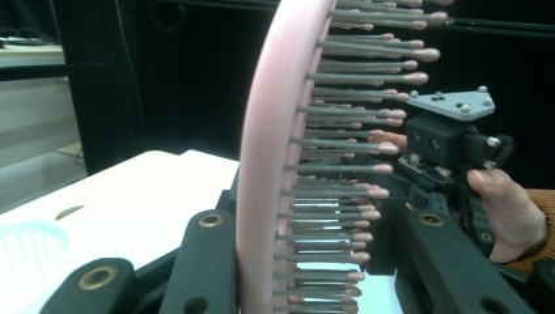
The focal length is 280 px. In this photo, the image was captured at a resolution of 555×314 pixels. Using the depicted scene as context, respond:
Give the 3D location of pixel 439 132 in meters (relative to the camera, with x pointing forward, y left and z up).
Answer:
(0.203, -0.117, 0.017)

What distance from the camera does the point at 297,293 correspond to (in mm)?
71

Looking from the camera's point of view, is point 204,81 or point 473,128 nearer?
point 473,128

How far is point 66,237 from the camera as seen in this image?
8.21 inches

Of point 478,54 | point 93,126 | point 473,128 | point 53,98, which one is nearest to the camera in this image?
point 473,128

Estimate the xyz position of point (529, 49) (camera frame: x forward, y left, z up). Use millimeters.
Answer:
(854, -767, 326)

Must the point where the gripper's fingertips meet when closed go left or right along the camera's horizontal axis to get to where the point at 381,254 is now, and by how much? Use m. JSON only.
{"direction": "right", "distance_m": 0.020}

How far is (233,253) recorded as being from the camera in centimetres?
6.4

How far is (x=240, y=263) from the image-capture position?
64mm

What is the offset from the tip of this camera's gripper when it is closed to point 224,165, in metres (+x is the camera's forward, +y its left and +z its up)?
(0.447, 0.113, -0.011)

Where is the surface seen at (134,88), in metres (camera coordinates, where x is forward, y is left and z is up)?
(1.360, 0.687, 0.329)

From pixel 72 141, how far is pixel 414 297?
1.878 meters

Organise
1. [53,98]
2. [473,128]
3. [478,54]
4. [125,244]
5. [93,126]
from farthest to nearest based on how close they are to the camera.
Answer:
[53,98]
[93,126]
[478,54]
[125,244]
[473,128]

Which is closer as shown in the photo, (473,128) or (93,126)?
(473,128)

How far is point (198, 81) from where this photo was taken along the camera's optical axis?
4.553 ft

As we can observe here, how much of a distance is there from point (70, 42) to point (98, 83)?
0.183m

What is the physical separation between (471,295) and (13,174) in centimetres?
191.9

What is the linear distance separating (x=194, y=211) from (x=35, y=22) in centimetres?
189.1

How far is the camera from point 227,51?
1277 mm

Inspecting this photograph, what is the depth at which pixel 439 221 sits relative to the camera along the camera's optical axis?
72mm

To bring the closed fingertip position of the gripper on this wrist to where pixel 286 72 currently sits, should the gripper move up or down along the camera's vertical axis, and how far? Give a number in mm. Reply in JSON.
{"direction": "up", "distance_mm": 23}

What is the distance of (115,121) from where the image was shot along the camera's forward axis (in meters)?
1.338

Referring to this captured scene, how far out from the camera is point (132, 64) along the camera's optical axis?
1305 mm

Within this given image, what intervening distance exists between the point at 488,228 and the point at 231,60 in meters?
1.241

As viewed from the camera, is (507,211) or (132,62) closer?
(507,211)

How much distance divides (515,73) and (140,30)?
1.478 m

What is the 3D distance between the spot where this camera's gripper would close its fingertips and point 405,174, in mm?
153
